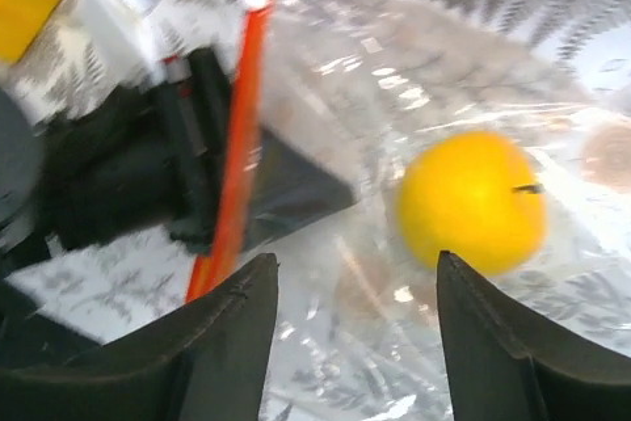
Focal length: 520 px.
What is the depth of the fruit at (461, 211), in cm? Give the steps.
True size ≈ 7.6 cm
Edge pixels: (402, 237), (535, 180)
Size in the image = √((535 - 402)² + (237 - 180)²) = 145 px
Distance from the camera = focal length · true size / size in the image = 520 · 7.6 / 145 = 27.3 cm
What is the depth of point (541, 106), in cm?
31.1
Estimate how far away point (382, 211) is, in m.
0.327
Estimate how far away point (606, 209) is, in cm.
29.9
